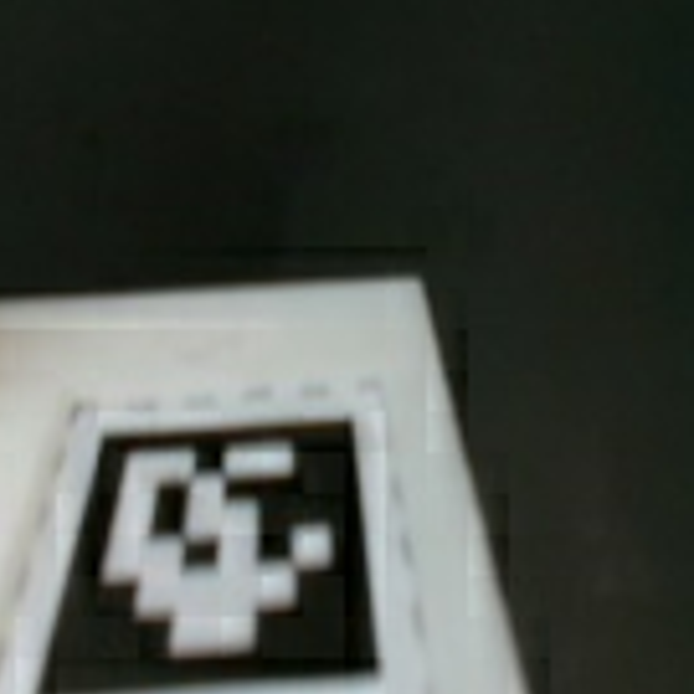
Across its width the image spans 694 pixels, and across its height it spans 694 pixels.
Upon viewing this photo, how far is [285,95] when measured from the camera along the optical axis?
127mm

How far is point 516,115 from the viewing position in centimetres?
13.1

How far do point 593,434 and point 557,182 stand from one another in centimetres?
2.7

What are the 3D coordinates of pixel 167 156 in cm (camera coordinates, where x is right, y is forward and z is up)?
(-2.8, 12.7, 1.7)

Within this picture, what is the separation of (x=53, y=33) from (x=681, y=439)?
0.366ft

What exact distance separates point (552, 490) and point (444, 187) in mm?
38

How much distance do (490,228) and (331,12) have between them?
3.3 centimetres

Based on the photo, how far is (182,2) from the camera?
0.402 ft

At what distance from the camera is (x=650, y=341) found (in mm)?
141

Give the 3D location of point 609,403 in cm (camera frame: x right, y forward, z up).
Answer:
(4.5, 14.3, -0.6)

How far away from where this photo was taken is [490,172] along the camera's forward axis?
0.13 m

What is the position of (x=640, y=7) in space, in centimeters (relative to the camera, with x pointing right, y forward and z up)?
(4.5, 12.9, 3.0)

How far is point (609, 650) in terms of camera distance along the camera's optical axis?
0.503ft

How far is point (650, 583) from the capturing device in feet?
0.50

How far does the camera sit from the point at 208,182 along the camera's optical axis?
0.422 feet

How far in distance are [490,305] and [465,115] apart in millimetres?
19

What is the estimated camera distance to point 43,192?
127 mm
